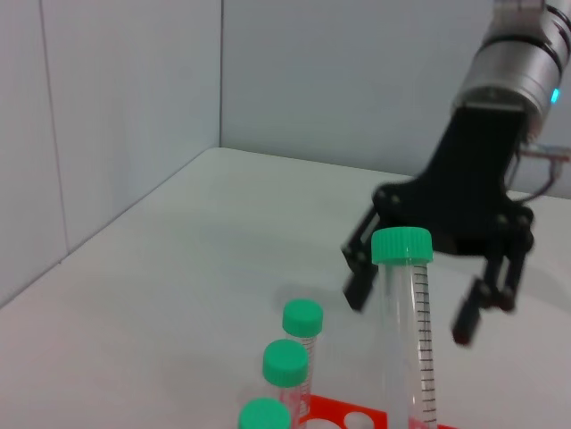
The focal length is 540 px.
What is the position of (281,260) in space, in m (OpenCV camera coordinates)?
(0.002, 0.045, 0.552)

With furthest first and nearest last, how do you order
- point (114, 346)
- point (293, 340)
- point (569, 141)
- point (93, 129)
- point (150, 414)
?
1. point (569, 141)
2. point (93, 129)
3. point (114, 346)
4. point (150, 414)
5. point (293, 340)

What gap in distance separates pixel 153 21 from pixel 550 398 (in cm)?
52.2

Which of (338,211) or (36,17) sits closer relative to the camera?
(36,17)

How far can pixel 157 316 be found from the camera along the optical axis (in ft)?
1.495

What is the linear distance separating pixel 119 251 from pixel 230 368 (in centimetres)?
19.9

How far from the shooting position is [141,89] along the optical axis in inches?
23.65

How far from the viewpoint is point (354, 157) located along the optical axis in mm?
811

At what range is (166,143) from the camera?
685 millimetres

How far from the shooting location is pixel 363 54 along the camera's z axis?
0.744 metres

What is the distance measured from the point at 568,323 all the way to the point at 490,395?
143 millimetres

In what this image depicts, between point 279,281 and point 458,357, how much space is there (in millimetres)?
170

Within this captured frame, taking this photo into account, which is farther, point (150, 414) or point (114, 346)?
point (114, 346)

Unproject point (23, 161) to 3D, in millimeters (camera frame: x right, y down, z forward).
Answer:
(-209, -45, 448)

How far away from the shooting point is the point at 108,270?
511 mm

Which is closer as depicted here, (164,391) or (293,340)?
(293,340)

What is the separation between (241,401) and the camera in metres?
0.380

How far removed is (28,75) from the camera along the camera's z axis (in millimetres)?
435

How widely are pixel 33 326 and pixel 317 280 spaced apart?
250 millimetres

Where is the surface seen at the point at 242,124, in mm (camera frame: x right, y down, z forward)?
(-57, -141, 833)

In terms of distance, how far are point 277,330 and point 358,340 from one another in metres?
0.067

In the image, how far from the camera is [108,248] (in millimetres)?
544

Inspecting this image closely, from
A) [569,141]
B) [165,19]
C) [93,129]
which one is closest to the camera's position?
[93,129]
